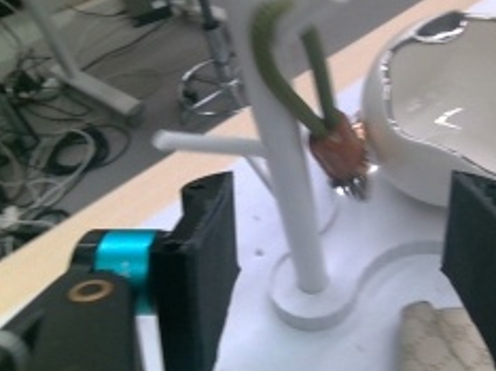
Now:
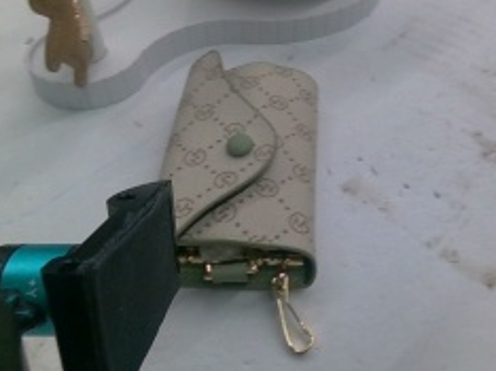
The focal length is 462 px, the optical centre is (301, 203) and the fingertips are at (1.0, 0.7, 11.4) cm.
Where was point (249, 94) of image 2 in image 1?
[461, 347]
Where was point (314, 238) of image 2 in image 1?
out of view
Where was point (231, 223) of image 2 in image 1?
out of view
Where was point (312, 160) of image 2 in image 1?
out of view
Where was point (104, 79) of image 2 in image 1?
[331, 310]
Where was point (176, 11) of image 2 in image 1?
[375, 233]
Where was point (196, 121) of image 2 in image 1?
out of view
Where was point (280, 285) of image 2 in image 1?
out of view
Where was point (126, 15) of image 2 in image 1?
[336, 238]
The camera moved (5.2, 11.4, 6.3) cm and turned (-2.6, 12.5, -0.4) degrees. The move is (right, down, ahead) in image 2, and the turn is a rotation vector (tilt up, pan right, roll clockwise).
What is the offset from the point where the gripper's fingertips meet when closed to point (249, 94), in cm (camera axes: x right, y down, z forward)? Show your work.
In image 1: (461, 347)
Lens distortion: small
Without the rotation = (461, 347) rotated by (2.6, -12.5, 0.4) degrees = (352, 319)
Disparity in y = 319 - 94 = 225 px
Pixels from centre = 319 - 203 = 116 px
Depth = (focal length * move down - pixels from centre * move ahead) / disparity = (462 * 11.4 - 116 * 6.3) / 225 = (5266.8 - 730.8) / 225 = 4536 / 225 = 20.2 cm
Right of the camera = (x - centre x) * depth / focal length = (249 - 301) * 20.2 / 462 = -2.3 cm
Down from the camera = (y - centre y) * depth / focal length = (94 - 203) * 20.2 / 462 = -4.8 cm
Offset = (right, down, depth) - fingertips = (-2.3, -4.8, 20.2) - (1.0, 0.7, 11.4) = (-3.3, -5.5, 8.8) cm
Between the fingers? no
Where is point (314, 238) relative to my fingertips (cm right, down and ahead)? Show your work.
In image 1: out of view, so can't triangulate
Depth ~ 17.0 cm
Right of the camera = (x - centre x) * depth / focal length = (314 - 301) * 17.0 / 462 = 0.5 cm
Down from the camera = (y - centre y) * depth / focal length = (238 - 203) * 17.0 / 462 = 1.3 cm
Offset = (right, down, depth) - fingertips = (0.5, 1.3, 17.0) - (1.0, 0.7, 11.4) = (-0.5, 0.6, 5.6) cm
Between the fingers? no
